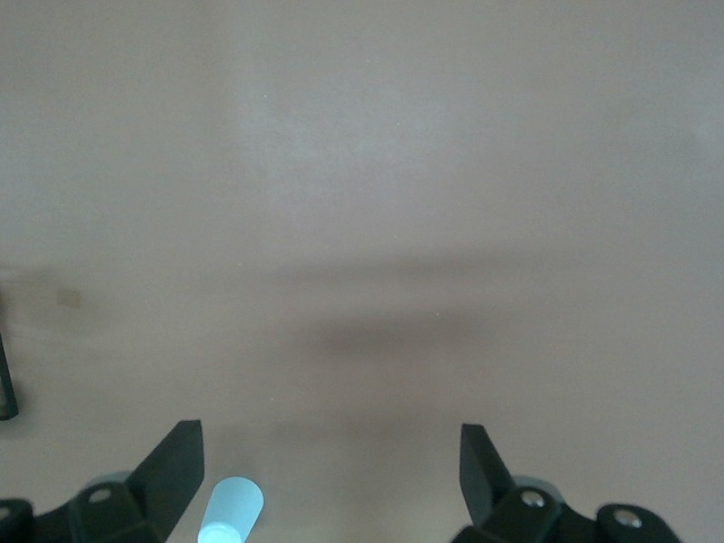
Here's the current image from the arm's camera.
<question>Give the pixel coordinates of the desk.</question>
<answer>(453, 170)</answer>
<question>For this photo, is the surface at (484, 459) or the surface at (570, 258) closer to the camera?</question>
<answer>surface at (484, 459)</answer>
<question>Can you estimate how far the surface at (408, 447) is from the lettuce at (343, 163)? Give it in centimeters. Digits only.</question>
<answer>No lettuce visible.</answer>
